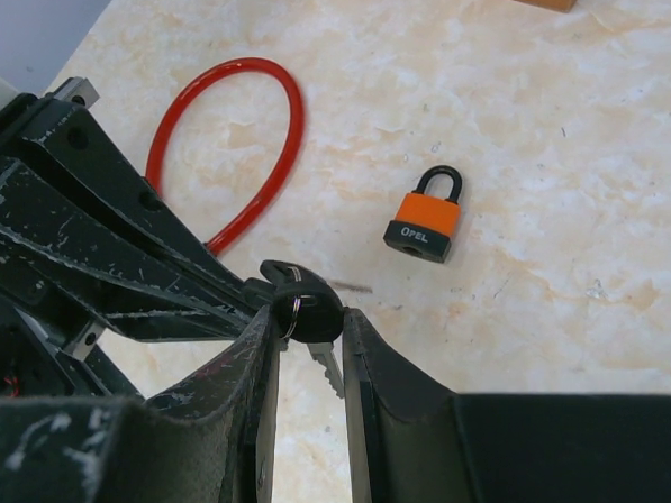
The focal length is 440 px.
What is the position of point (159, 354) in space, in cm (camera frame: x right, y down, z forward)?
(-15.6, 9.1, 38.4)

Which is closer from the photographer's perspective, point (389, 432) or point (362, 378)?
point (389, 432)

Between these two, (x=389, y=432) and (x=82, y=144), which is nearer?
(x=389, y=432)

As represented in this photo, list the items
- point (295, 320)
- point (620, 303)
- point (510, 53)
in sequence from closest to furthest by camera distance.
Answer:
point (295, 320), point (620, 303), point (510, 53)

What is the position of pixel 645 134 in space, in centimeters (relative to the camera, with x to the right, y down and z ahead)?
(21.2, -8.0, 30.2)

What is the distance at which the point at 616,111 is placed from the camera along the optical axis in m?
0.312

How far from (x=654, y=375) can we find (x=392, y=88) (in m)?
0.283

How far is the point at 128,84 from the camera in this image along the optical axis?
1.666 feet

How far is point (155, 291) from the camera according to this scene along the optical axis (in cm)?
16.3

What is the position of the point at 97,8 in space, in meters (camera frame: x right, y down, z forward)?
(-0.324, -0.331, 0.590)

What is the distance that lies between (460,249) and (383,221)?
63 millimetres

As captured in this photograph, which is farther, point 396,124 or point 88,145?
point 396,124

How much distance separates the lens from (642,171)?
29.5 centimetres

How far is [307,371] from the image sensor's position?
1.093 feet

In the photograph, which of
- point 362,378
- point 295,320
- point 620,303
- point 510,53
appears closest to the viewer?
point 362,378

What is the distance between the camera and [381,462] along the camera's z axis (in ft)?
0.246

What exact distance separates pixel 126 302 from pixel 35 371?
12.40 inches

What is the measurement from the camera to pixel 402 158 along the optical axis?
35.9 cm

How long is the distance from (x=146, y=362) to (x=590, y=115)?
40.9 centimetres

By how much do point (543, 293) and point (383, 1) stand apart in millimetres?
303

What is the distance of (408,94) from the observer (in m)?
0.374

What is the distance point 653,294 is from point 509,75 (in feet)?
0.628

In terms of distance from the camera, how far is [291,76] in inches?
16.36
